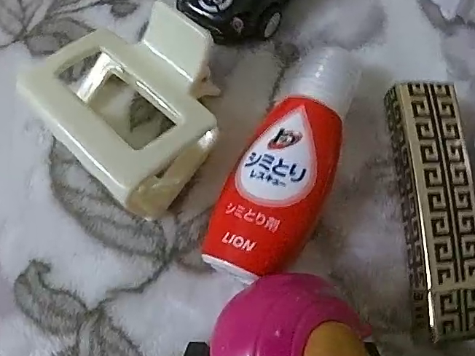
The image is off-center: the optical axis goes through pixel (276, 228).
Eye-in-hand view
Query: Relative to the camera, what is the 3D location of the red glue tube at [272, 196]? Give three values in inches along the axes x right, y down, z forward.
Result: (0.0, -0.5, 4.5)
